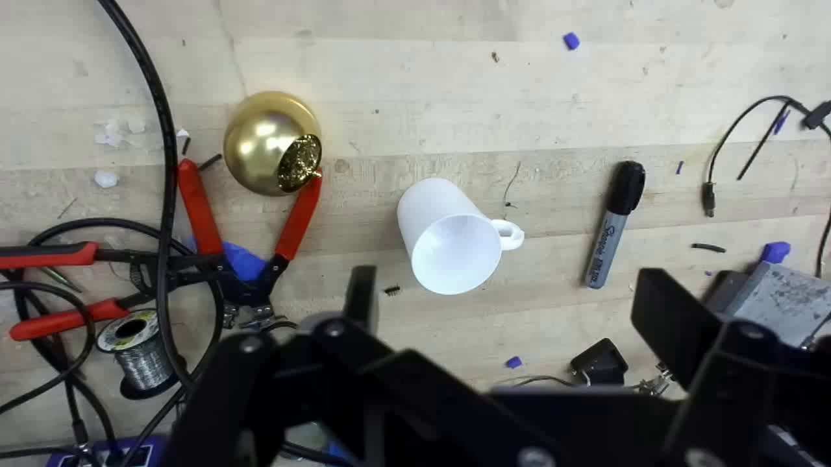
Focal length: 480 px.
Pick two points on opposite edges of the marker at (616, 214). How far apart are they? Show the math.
Real size ≈ 13.9 cm
Edge pixels: (591, 287), (635, 162)
Size in the image = sqrt((635 - 591)^2 + (287 - 162)^2) = 133 px
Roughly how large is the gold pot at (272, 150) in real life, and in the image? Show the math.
Real size ≈ 7.8 cm
Edge pixels: (272, 91), (272, 195)
Size in the image = 195 - 91 = 104 px
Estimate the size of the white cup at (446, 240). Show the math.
Real size ≈ 9.8 cm
Edge pixels: (397, 208), (493, 271)
Size in the image = sqrt((493 - 397)^2 + (271 - 208)^2) = 115 px
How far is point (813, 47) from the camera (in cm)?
44.9
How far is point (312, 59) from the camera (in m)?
0.36
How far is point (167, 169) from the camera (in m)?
0.36
